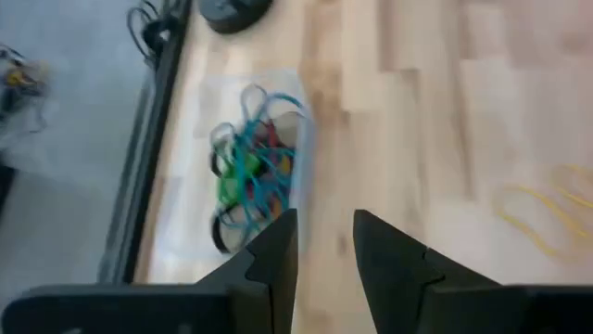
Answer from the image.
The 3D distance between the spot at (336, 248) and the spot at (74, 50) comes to 2.843 m.
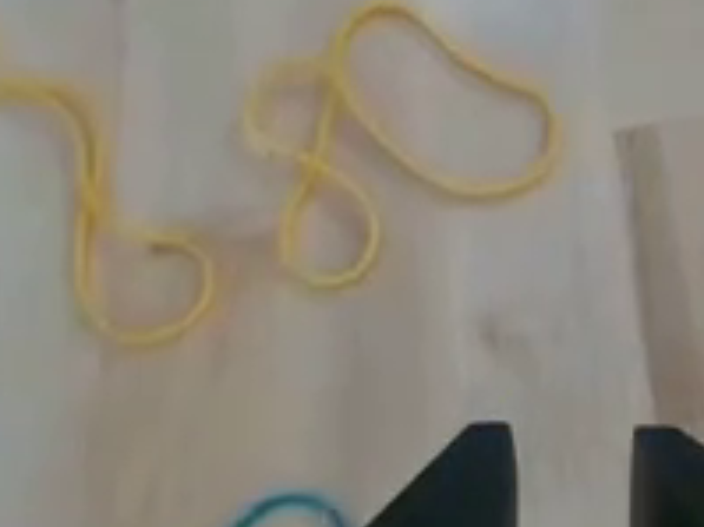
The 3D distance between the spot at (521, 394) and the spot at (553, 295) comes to 0.025 m.
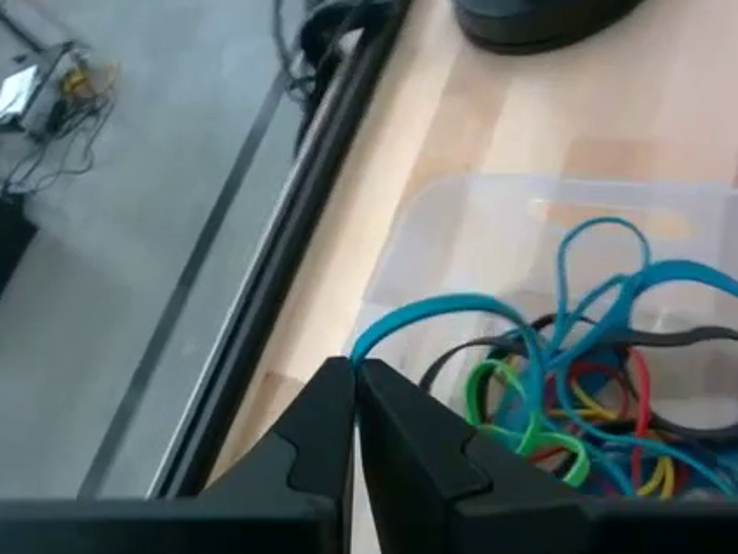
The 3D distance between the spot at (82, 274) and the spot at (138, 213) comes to 0.317 m.
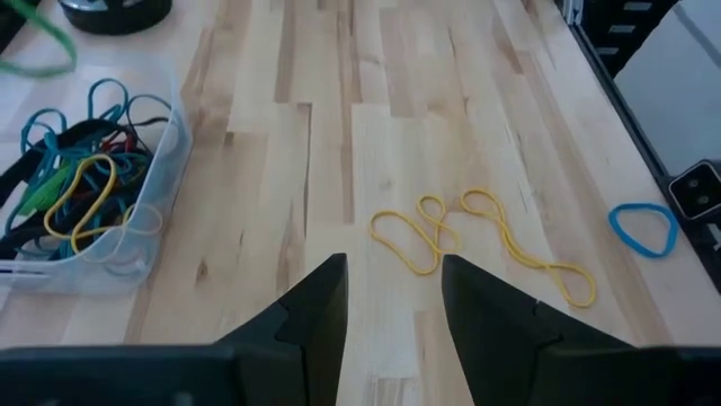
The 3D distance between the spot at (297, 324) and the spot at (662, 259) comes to 0.390 m.
